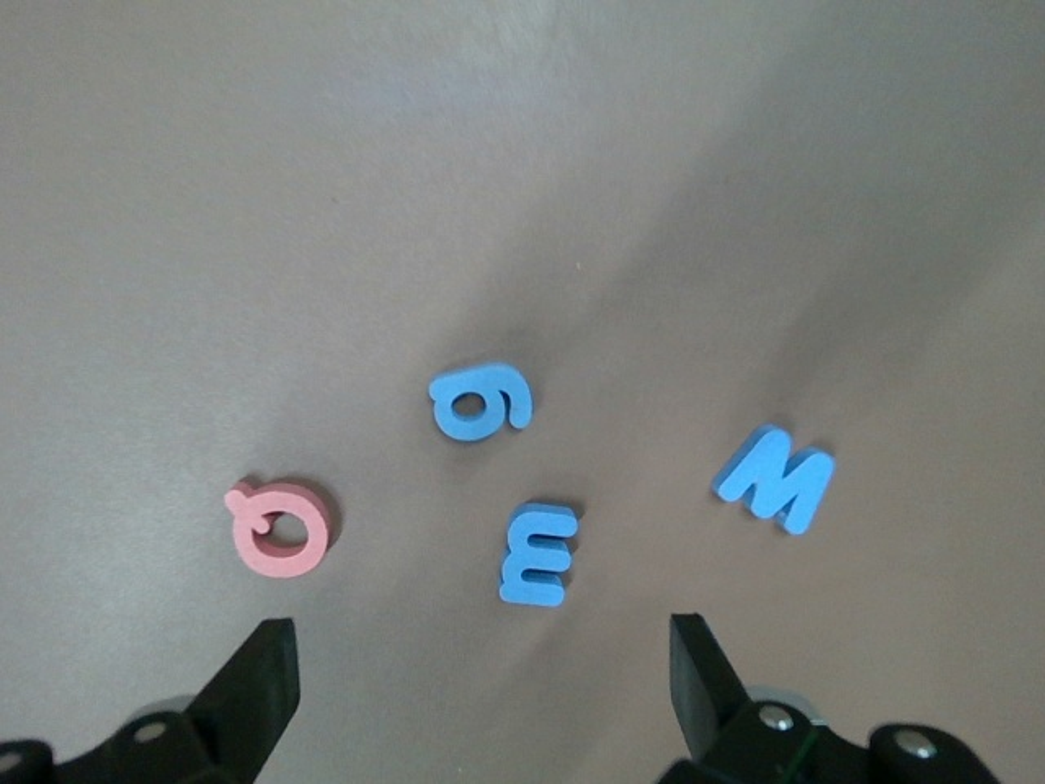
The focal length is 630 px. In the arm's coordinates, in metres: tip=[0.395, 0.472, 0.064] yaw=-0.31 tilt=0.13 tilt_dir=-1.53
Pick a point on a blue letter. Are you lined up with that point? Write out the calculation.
Blue letter: at (781, 489)
Where the gripper would land: (486, 517)
Gap right in the image: about 0.107 m
Gap up in the image: about 0.009 m
Image right, in the arm's axes = (cos(yaw), sin(yaw)) = (cos(-0.31), sin(-0.31)) = (0.952, -0.305)
Image up, in the arm's axes = (-sin(yaw), cos(yaw)) = (0.305, 0.952)
Move = gap right * image right + gap up * image up = 0.107 * (0.952, -0.305) + 0.009 * (0.305, 0.952) = (0.105, -0.024) m
New position = tip + move = (0.395, 0.472) + (0.105, -0.024) = (0.500, 0.448) m
Length of the move = sqrt(0.105^2 + (-0.024)^2) = 0.108 m
Lined up (within 0.02 m)? 0.108 >= 0.02, so no
